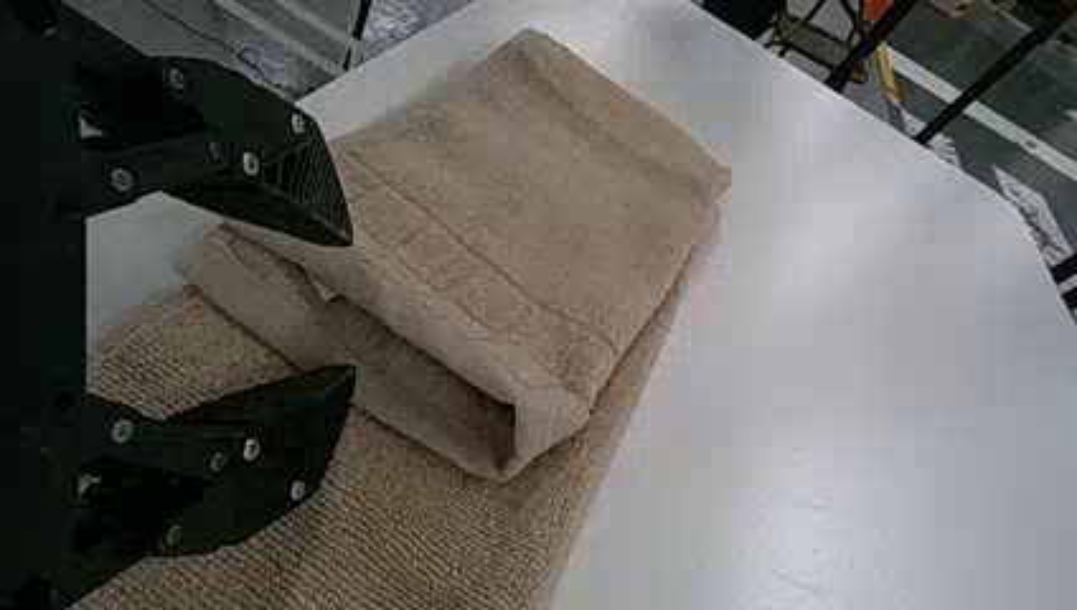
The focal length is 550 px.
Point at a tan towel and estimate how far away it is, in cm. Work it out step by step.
Location: (532, 194)
Opposite edges: (335, 139), (629, 344)
Size in the image = √((629 − 335)² + (344 − 139)²) = 358 px
Actual size ≈ 17.5 cm
Distance = focal length × actual size / size in the image = 550 × 17.5 / 358 = 26.9 cm
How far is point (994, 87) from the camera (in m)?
5.076
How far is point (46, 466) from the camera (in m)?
0.093
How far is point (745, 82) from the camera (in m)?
0.543
